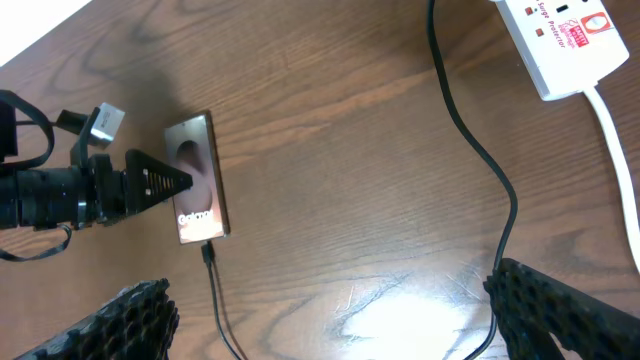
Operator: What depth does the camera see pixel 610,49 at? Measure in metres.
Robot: 0.268 m.
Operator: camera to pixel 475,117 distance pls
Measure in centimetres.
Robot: 32.3 cm.
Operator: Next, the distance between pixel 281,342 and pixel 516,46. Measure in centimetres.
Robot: 40.6 cm.
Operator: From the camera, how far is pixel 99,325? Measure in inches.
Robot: 2.9 in.
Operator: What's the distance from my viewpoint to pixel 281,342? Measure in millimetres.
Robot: 384 mm.
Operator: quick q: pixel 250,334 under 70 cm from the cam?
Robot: Yes.
